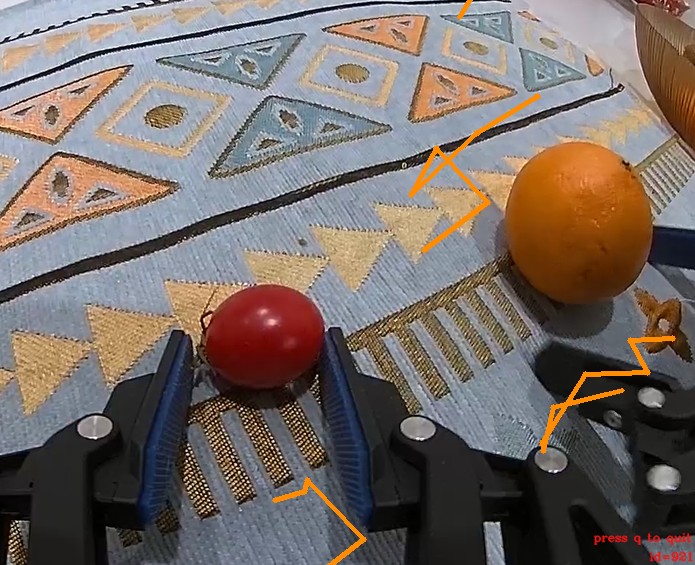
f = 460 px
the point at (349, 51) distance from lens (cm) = 23
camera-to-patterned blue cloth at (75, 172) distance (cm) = 15
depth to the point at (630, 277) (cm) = 14
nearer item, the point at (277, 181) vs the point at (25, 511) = point at (25, 511)
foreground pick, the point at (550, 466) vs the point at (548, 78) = point at (550, 466)
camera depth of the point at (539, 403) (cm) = 14
